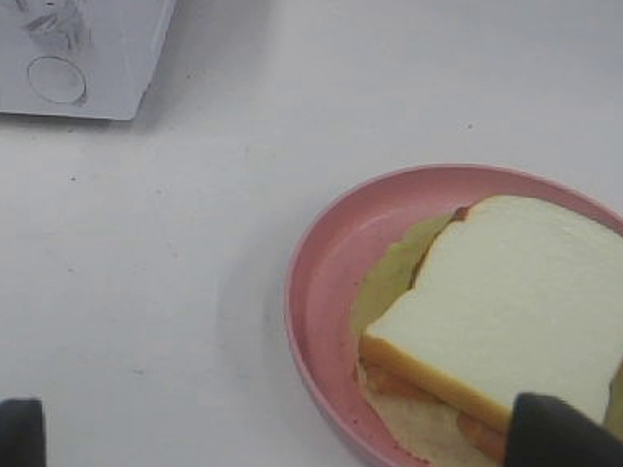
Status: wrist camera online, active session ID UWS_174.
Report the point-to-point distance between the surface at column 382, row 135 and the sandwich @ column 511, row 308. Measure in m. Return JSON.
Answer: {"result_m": 0.194}
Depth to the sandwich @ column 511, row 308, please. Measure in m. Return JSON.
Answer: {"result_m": 0.389}
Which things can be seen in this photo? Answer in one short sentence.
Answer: A sandwich on a pink plate, a grey object with a circular mark, and dark gripper tips are visible on or over a white surface.
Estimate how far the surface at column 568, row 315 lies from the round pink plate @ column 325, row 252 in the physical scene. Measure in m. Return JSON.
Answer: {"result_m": 0.133}
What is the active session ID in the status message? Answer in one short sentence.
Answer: The active session ID is UWS_174.
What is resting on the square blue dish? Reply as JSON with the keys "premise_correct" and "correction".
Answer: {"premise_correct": false, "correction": "The dish is round and pink, not square and blue, and it holds bread with a filling."}
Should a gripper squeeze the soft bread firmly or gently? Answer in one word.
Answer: Gently
